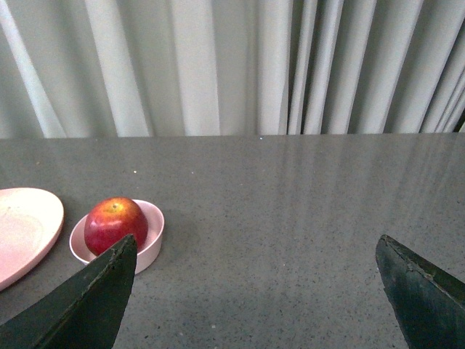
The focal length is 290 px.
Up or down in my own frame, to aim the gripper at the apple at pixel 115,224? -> Down
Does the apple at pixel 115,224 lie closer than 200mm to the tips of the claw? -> No
